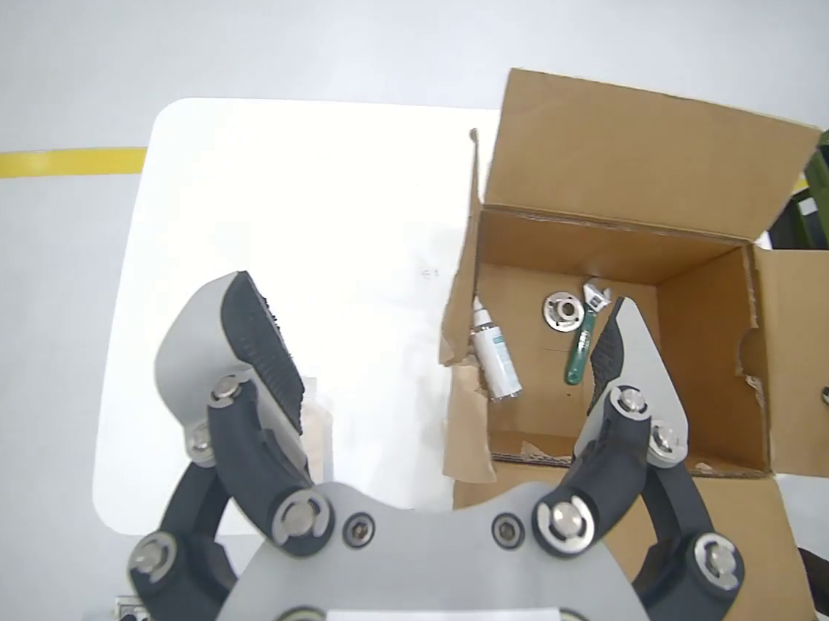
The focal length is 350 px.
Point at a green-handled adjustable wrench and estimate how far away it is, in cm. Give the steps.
Location: (595, 300)
Edges: (578, 383), (597, 288)
Span in the image = sqrt((597 - 578)^2 + (383 - 288)^2) = 97 px
True span ≈ 11.8 cm
Distance from the camera = focal length * true span / span in the image = 350 * 11.8 / 97 = 42.6 cm
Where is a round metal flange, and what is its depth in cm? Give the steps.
Location: (562, 311)
Edges: (542, 311), (584, 311)
Span in the image = 584 - 542 = 42 px
True span ≈ 5.1 cm
Distance from the camera = focal length * true span / span in the image = 350 * 5.1 / 42 = 42.5 cm
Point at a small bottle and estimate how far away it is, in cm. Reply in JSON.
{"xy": [504, 389], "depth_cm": 35.2}
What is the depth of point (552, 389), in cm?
41.8
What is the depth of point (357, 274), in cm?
42.0
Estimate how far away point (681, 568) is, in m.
0.06
